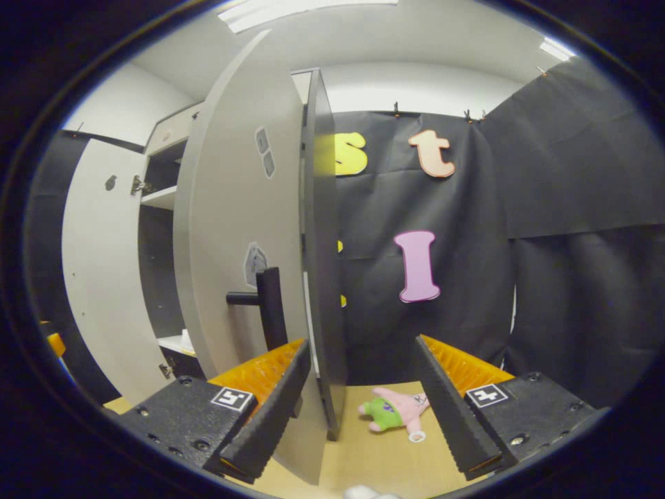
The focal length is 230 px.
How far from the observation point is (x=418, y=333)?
791 mm

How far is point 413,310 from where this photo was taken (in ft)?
2.63

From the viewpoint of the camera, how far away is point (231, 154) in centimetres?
16.1

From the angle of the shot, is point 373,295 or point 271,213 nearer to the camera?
point 271,213

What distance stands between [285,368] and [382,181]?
0.87 meters

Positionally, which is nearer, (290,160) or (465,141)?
(290,160)

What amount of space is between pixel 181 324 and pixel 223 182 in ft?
2.22

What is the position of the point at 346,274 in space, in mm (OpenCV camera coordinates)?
(55, 112, 856)

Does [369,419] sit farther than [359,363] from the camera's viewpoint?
No

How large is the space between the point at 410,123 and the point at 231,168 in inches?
40.26

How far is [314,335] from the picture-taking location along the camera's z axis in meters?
0.34

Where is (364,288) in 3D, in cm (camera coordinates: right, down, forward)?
(12.1, 17.3, 84.0)

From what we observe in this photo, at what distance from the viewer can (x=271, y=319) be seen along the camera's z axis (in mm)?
159

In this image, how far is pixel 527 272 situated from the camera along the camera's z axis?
61.8 cm

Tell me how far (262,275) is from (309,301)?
0.20m

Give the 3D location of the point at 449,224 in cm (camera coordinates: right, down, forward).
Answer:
(46.4, -11.5, 79.1)

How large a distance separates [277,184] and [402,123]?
0.93 m

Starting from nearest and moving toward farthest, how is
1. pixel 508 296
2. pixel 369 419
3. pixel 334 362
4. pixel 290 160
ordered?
pixel 290 160, pixel 334 362, pixel 369 419, pixel 508 296

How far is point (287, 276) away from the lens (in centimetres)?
28.3

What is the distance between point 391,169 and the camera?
85.1 centimetres

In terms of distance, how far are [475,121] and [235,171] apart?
1216 millimetres

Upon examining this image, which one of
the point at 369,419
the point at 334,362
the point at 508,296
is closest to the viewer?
the point at 334,362

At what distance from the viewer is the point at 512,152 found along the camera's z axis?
0.61 metres
